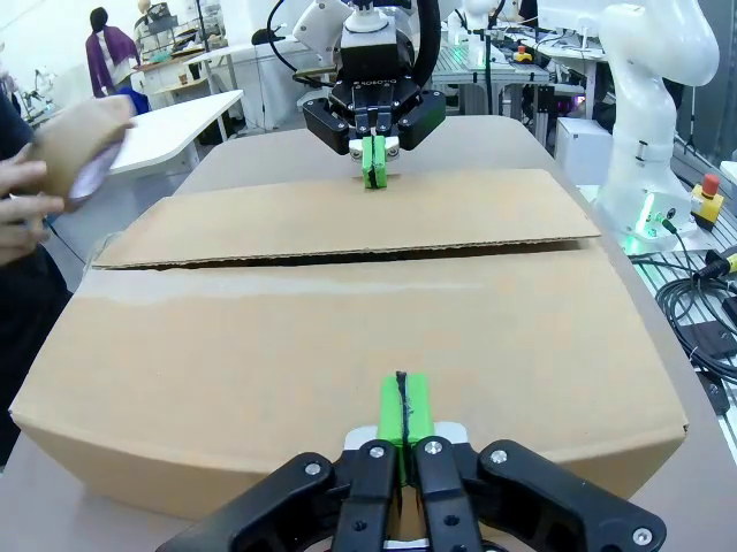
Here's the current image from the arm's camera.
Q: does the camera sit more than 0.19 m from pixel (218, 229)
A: Yes
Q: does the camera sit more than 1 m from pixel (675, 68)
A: No
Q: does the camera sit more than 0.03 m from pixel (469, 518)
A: Yes
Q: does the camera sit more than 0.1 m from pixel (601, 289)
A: Yes
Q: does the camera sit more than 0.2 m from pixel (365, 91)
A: Yes
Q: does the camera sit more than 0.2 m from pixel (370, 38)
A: Yes
